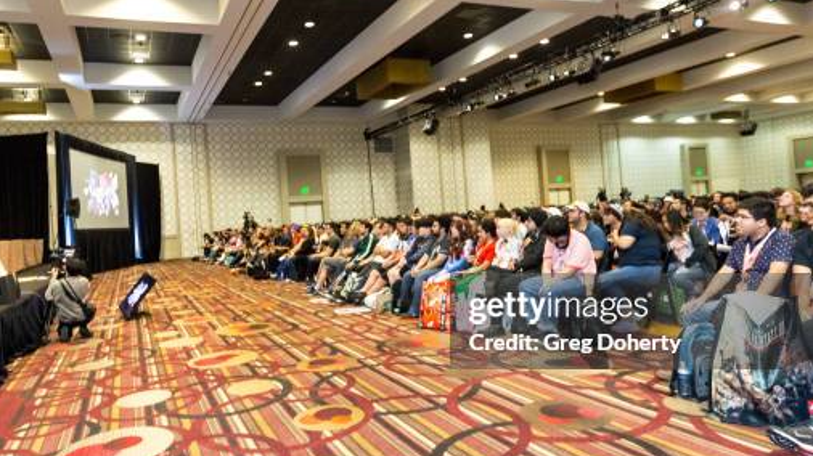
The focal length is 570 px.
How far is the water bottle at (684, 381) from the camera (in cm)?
296.9
